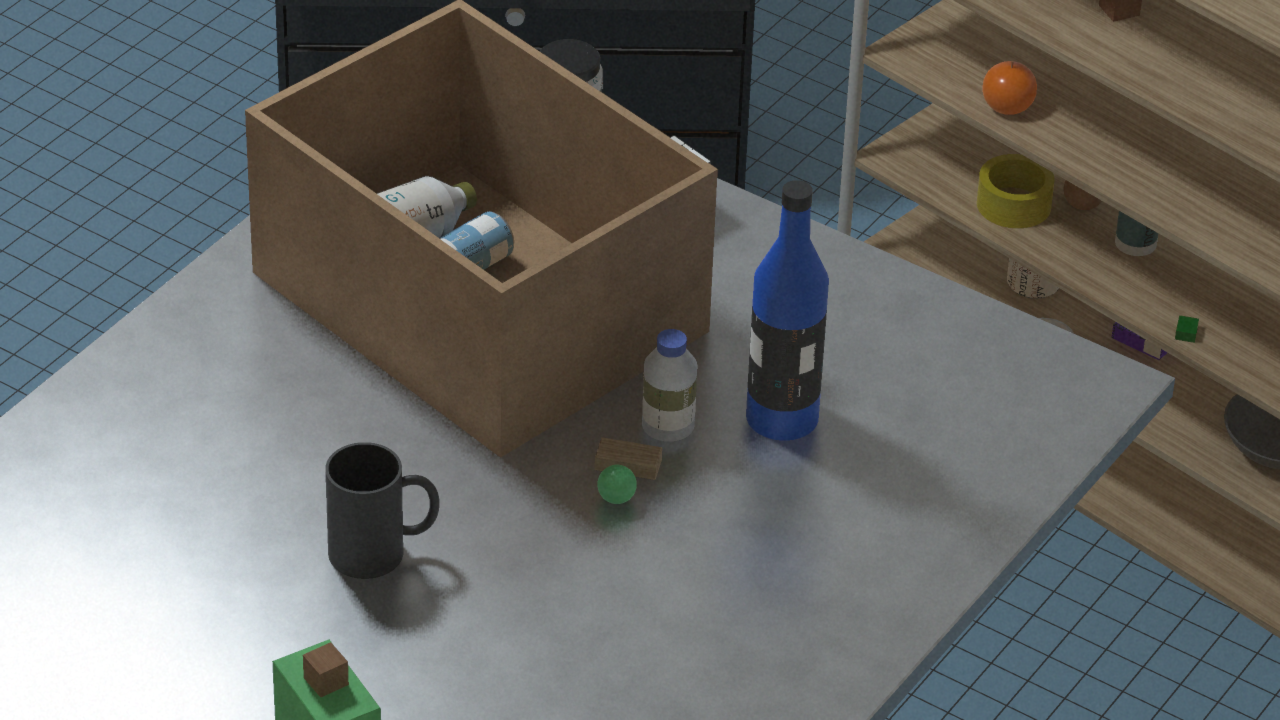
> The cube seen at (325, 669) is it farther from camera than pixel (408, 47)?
No.
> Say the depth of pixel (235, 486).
~4.07 meters.
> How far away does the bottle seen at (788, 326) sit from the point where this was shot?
~4.04 meters.
